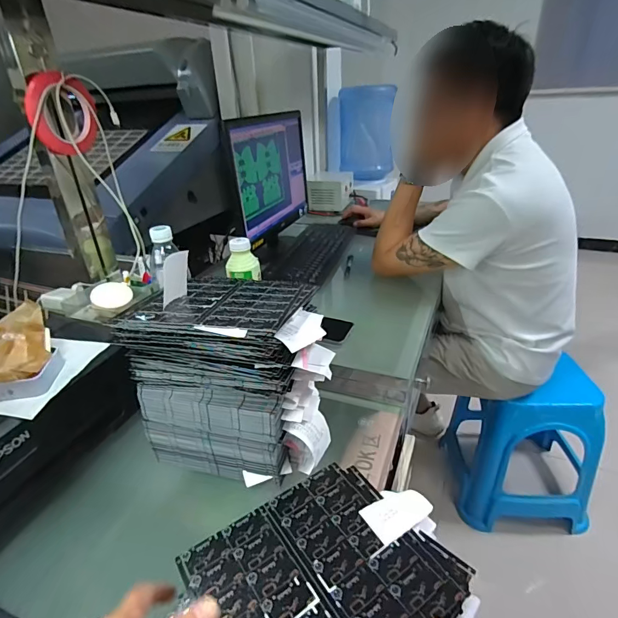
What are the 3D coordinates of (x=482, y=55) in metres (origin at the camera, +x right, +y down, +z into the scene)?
(0.344, -0.503, 0.789)

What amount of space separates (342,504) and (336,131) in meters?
1.675

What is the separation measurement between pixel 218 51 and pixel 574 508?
73.13 inches

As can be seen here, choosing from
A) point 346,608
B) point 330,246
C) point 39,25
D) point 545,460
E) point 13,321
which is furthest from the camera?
point 545,460

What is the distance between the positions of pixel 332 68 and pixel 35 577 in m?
1.786

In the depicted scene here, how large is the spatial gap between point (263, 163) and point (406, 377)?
0.652m

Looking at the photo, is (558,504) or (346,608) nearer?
(346,608)

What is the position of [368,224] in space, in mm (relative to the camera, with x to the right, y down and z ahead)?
(194, -271, 1285)

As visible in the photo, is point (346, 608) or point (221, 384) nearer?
point (346, 608)

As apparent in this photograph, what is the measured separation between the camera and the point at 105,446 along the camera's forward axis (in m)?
0.528

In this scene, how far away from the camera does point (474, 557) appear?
1.469 meters

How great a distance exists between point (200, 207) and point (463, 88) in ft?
3.357

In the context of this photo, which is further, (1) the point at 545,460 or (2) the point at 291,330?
(1) the point at 545,460

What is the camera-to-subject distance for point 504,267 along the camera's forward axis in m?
0.836

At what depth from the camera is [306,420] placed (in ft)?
1.526

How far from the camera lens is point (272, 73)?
137.7cm

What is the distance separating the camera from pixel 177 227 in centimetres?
146.9

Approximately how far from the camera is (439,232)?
82.3cm

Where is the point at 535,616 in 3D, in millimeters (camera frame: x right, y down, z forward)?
(769, 1043, 1352)

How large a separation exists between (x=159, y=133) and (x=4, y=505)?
142.9 centimetres

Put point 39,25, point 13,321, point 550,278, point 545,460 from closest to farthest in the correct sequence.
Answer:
point 13,321
point 39,25
point 550,278
point 545,460

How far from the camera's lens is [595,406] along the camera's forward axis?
40.40 inches

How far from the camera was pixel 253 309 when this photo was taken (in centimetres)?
43.2
